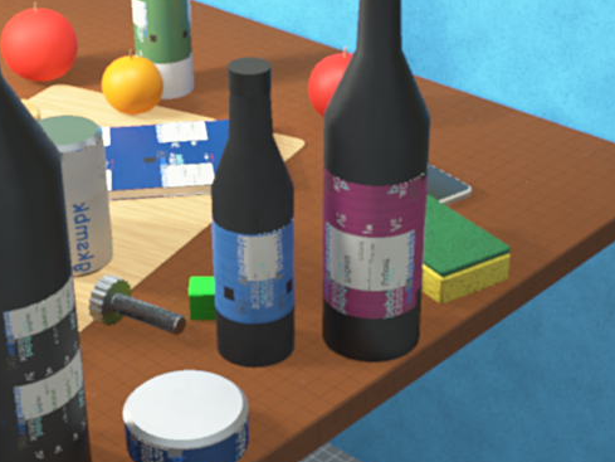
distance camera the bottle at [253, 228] 95.3 centimeters
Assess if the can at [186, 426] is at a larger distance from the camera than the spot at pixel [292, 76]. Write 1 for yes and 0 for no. 0
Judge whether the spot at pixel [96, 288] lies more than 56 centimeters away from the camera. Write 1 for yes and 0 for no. 1
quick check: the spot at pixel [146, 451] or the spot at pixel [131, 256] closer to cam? The spot at pixel [146, 451]
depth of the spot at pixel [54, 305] 81.5 centimeters
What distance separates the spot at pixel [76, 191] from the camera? 107.8 centimeters
